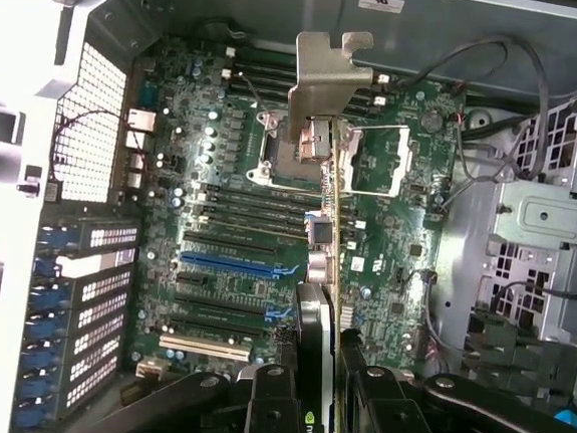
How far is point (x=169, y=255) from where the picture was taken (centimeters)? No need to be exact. 38
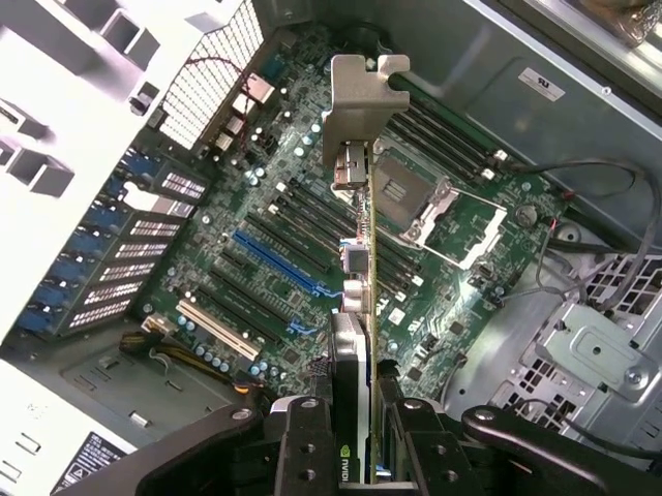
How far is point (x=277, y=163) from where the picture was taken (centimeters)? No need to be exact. 38
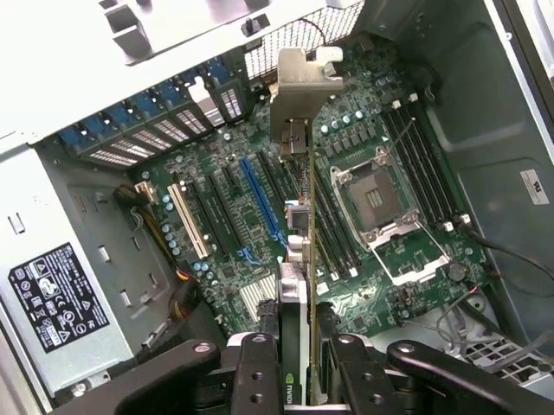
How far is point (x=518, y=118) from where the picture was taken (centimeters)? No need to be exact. 26
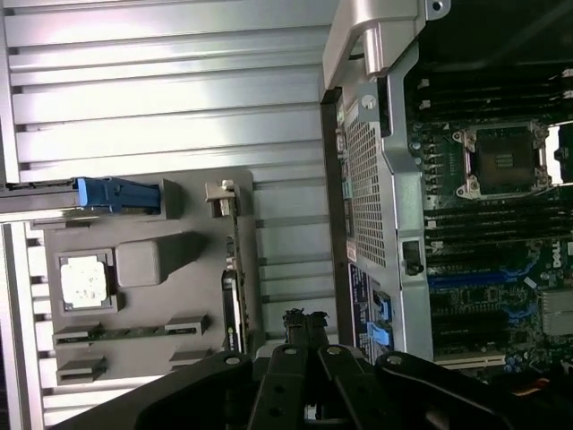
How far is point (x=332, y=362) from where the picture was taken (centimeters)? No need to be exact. 10
